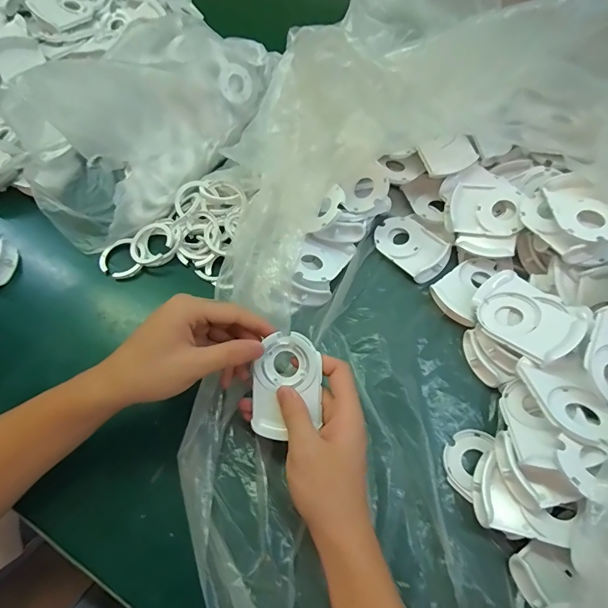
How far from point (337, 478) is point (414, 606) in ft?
0.40

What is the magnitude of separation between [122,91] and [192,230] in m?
0.18

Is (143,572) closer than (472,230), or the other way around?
(143,572)

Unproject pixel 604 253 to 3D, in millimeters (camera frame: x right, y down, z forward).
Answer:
(282, -47, 383)

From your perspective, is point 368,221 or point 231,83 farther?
point 231,83

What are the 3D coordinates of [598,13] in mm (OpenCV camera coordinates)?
(242, -239, 336)

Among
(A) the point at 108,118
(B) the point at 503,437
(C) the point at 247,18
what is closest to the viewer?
(B) the point at 503,437

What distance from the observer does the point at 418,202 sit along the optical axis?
0.48 m

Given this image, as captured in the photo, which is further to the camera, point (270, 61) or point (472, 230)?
point (270, 61)

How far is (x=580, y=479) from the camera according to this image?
277 mm

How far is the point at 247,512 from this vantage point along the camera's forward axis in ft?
1.05

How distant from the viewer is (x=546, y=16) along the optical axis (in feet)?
1.12

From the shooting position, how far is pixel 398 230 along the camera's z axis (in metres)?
0.47

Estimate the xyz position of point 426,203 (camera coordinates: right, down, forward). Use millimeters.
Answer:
(144, -118, 481)

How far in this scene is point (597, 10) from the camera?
13.10 inches

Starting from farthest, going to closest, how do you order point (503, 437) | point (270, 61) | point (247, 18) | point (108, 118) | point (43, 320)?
point (247, 18), point (270, 61), point (108, 118), point (43, 320), point (503, 437)

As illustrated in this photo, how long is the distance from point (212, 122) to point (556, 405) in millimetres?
473

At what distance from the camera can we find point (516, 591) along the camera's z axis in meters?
0.30

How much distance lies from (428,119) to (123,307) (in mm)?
380

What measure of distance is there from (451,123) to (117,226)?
375mm

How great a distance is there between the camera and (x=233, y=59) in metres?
0.52

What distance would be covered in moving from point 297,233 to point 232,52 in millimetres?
305

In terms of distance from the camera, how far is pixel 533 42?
0.36 metres
